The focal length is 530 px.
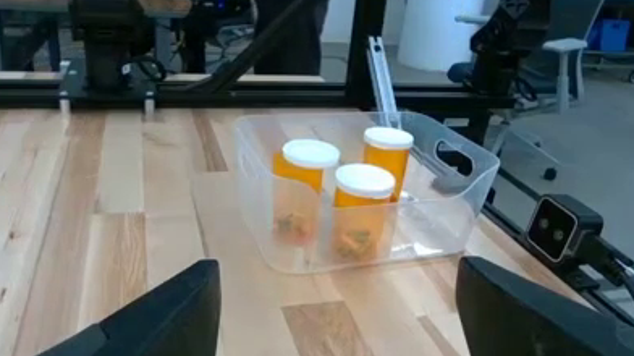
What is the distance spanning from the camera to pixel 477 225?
499mm

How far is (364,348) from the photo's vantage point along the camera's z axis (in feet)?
1.103

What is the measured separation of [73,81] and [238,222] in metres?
0.395

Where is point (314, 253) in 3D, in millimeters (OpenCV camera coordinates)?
(-2, 57, 397)

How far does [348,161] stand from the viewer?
61.6cm

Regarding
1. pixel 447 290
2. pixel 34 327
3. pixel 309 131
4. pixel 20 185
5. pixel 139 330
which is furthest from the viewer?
pixel 309 131

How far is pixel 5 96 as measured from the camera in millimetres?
665

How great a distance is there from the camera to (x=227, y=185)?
53.0 centimetres

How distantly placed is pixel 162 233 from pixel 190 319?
367mm

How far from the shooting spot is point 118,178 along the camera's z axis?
0.515 metres

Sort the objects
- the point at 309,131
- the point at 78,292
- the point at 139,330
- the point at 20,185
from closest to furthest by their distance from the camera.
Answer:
the point at 139,330
the point at 78,292
the point at 20,185
the point at 309,131

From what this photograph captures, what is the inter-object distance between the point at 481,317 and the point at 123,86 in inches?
27.43

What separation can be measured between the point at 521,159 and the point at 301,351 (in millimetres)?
2842

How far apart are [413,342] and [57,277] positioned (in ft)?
0.831

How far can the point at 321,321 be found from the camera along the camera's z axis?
35.6 cm

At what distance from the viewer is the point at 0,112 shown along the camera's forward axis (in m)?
0.646

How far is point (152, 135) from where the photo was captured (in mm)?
627

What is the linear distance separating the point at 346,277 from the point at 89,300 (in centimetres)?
18.7

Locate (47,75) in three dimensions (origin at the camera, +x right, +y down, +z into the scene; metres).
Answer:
(-0.403, -0.153, 0.768)

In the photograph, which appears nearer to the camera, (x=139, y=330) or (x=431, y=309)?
(x=139, y=330)

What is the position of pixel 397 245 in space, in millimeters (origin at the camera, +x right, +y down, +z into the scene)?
(63, 54, 421)

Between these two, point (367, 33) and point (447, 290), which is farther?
point (367, 33)

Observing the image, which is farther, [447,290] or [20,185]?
[20,185]
